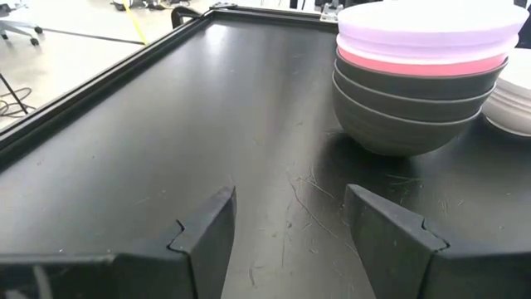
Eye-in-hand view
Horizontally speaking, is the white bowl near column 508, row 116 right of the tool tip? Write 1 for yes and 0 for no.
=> 1
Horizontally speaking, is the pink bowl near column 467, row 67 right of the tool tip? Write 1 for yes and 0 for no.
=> 1
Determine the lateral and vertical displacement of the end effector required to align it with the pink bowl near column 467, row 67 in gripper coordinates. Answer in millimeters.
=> 149 mm right and 46 mm up
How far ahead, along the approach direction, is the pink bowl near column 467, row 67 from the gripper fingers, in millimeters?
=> 126 mm
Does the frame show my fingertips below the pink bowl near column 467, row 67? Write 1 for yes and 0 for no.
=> 1
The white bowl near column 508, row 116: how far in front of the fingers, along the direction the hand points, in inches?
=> 8.8 in
